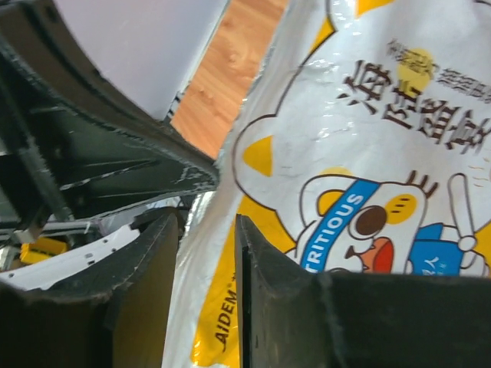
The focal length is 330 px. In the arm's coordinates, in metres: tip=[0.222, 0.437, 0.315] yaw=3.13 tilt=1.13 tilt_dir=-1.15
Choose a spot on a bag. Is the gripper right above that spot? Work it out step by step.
Bag: at (381, 166)
Going straight down, the gripper lands at: (278, 219)
Offset right in the image ≈ 0.048 m
Offset up in the image ≈ 0.031 m
Image right, in the arm's axes = (cos(yaw), sin(yaw)) = (cos(3.13), sin(3.13)) = (-1.000, 0.012)
Image up, in the arm's axes = (-sin(yaw), cos(yaw)) = (-0.012, -1.000)
Move = offset right · image right + offset up · image up = 0.048 · (-1.000, 0.012) + 0.031 · (-0.012, -1.000) = (-0.048, -0.030) m
Goal = tip + move = (0.222, 0.437) + (-0.048, -0.030) = (0.174, 0.407) m
Distance to move = √((-0.048)² + (-0.030)²) = 0.057 m
Lined up (within 0.02 m)? 0.057 ≥ 0.02, so no
